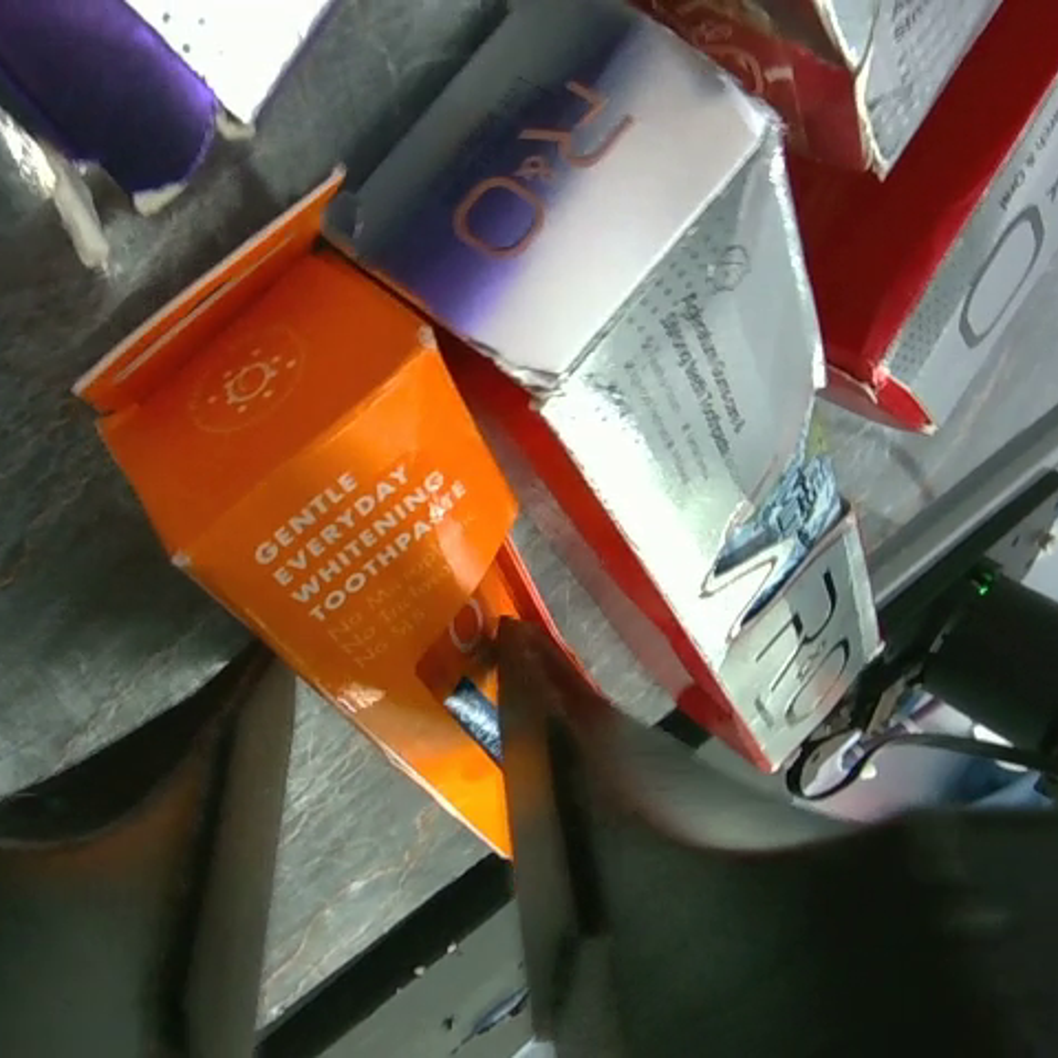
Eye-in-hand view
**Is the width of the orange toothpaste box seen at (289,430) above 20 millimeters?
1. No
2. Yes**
2.

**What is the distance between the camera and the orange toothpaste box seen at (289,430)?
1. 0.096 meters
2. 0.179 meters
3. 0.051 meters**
1.

